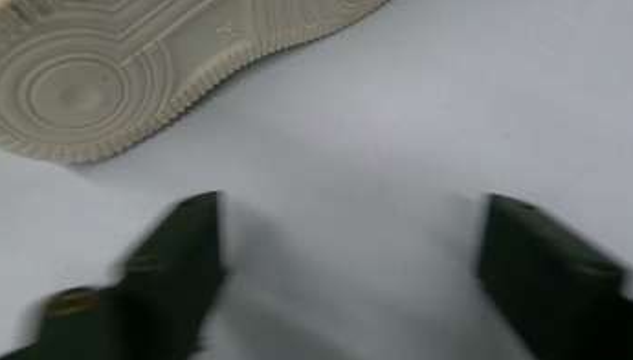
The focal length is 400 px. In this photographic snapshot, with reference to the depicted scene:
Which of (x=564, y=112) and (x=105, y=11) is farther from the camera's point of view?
(x=564, y=112)

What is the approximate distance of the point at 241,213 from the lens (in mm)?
112

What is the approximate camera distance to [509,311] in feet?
0.255

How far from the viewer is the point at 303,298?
0.334ft

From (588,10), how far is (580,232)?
0.288 ft

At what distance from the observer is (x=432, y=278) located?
4.09 inches

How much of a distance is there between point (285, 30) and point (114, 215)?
0.075 m

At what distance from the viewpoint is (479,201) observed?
11.3 centimetres

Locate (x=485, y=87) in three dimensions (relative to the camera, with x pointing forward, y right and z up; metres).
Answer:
(0.130, 0.055, 0.030)

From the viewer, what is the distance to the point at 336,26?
138mm

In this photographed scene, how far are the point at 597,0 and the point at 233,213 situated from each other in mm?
151

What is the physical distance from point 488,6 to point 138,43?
0.121m

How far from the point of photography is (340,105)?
0.127m

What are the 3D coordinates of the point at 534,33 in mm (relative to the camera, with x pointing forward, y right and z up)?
(140, 76, 51)

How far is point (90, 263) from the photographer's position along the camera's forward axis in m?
0.105

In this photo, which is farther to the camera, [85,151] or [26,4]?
[85,151]

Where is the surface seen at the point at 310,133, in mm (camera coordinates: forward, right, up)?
(123, -2, 14)

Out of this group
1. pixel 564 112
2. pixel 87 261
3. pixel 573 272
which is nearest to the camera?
pixel 573 272

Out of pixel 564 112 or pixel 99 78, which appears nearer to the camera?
pixel 99 78

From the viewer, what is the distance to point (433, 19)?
0.469ft

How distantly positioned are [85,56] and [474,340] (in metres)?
0.113

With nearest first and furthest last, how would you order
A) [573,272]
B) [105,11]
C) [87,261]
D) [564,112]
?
[573,272]
[105,11]
[87,261]
[564,112]
